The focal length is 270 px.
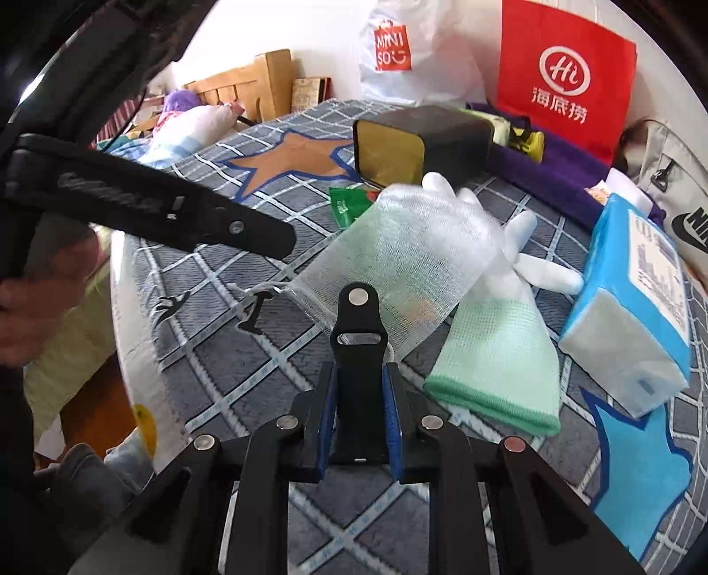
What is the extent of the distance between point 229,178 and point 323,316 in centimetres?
22.3

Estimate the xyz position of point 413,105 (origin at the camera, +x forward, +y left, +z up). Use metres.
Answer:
(0.389, -0.096, 0.350)

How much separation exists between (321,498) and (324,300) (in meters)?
0.104

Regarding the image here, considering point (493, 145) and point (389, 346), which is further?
point (493, 145)

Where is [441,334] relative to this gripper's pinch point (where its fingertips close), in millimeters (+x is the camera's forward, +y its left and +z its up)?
(10, -42, 19)

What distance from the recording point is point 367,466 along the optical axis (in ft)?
0.337

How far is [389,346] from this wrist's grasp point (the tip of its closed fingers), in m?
0.020

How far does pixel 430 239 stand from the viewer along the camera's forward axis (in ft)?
0.475

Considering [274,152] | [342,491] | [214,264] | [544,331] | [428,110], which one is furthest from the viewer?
[274,152]

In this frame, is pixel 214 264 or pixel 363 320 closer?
pixel 363 320

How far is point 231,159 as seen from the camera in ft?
0.942

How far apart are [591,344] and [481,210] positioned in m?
0.101

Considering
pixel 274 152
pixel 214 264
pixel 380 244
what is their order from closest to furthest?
pixel 380 244 < pixel 214 264 < pixel 274 152

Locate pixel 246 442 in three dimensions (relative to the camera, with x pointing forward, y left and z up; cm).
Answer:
(6.9, 3.4, -4.3)

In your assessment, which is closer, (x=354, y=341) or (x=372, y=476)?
(x=372, y=476)

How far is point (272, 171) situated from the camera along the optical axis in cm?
25.7

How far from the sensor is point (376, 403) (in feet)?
0.358

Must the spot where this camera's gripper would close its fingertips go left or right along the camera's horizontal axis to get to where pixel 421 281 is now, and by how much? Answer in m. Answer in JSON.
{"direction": "right", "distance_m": 0.032}

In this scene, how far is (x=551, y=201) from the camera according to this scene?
0.208m

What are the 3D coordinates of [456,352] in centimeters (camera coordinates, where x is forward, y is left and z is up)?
(12.4, -4.7, -2.5)

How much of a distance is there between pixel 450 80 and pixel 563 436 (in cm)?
48.7

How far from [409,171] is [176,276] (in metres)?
0.196

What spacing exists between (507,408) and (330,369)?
82 mm

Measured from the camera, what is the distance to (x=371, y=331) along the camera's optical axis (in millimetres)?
129

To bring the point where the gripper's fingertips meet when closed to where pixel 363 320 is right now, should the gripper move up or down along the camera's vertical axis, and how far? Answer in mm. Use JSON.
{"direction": "up", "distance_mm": 27}

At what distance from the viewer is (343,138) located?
30.7cm

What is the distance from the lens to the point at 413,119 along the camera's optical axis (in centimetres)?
18.6
